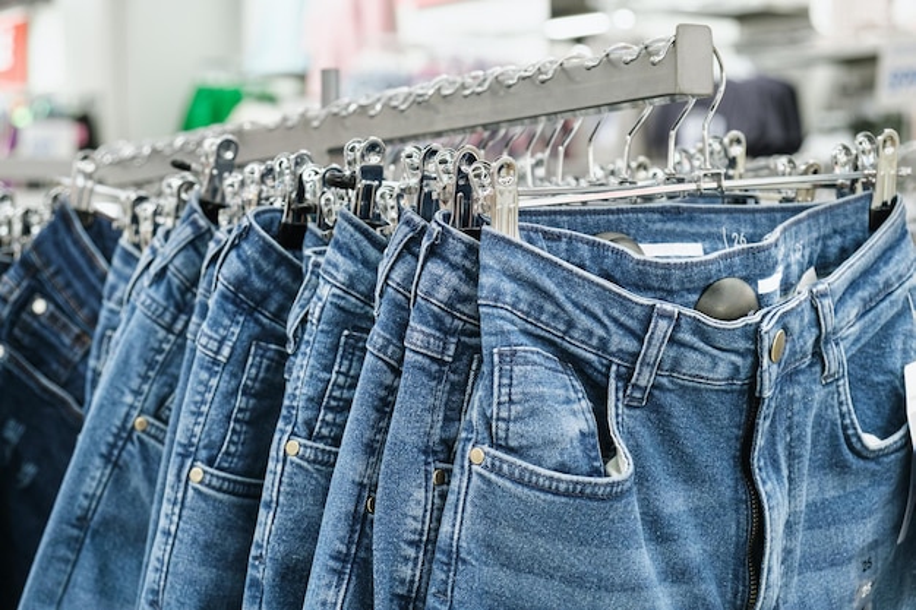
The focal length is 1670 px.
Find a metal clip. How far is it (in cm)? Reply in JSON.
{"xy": [505, 196], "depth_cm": 95.2}
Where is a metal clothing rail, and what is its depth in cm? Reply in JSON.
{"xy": [454, 104], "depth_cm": 118.1}
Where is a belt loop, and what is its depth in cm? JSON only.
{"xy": [650, 356], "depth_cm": 95.3}
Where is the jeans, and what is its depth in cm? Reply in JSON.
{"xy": [182, 381], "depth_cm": 111.0}
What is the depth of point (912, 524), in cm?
111.9
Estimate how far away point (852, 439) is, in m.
1.05
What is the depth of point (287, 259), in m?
1.07
